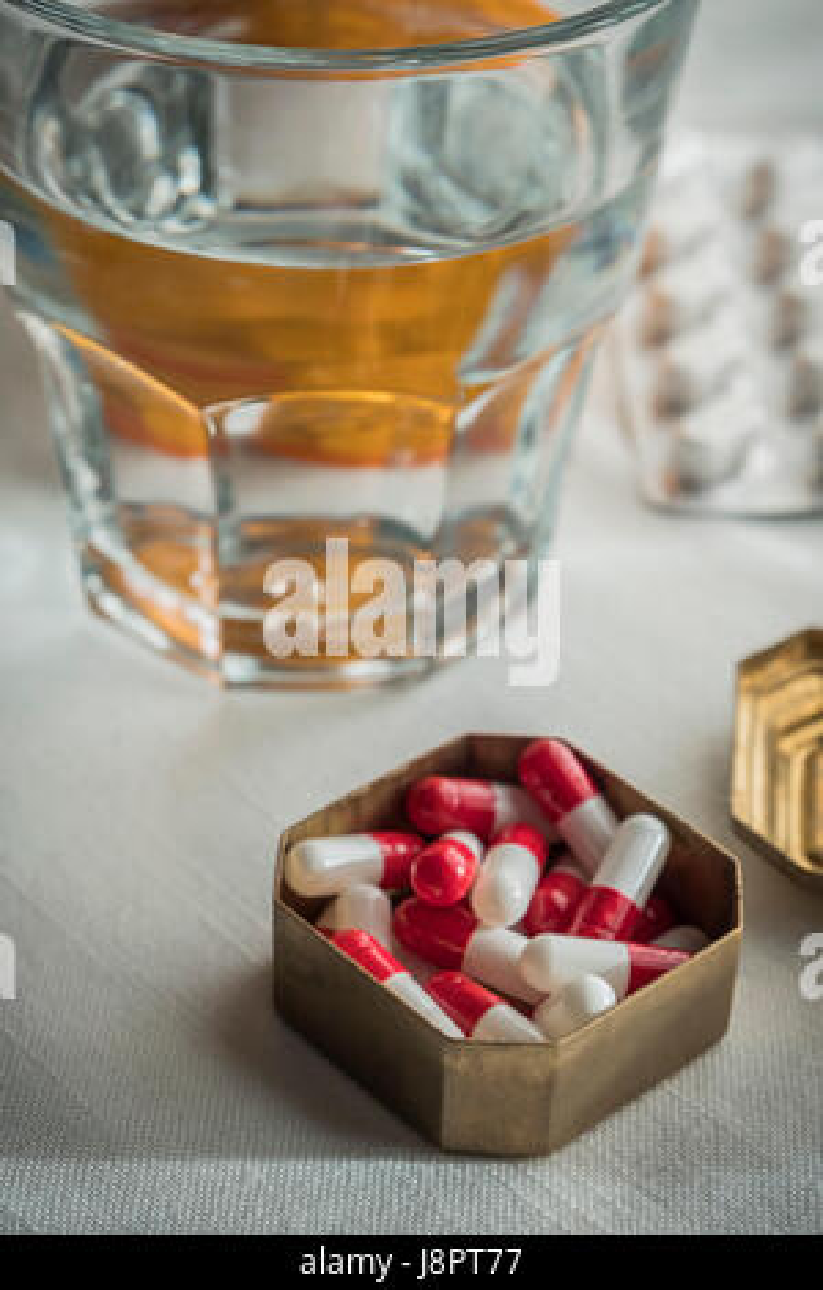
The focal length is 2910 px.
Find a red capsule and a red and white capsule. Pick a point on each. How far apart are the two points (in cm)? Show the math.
Red capsule: pixel (470, 805), depth ≈ 32.0 cm
Red and white capsule: pixel (593, 962), depth ≈ 29.9 cm
Difference across the image ≈ 1.9 cm
Depth difference = 32.0 - 29.9 = 2.1 cm
Distance = √(difference across the image² + depth difference²) = √(1.9² + 2.1²) = 2.8 cm
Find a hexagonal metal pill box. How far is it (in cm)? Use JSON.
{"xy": [506, 1071], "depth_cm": 28.6}
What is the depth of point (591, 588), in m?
0.372
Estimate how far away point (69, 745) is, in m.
0.343
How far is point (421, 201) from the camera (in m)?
0.357
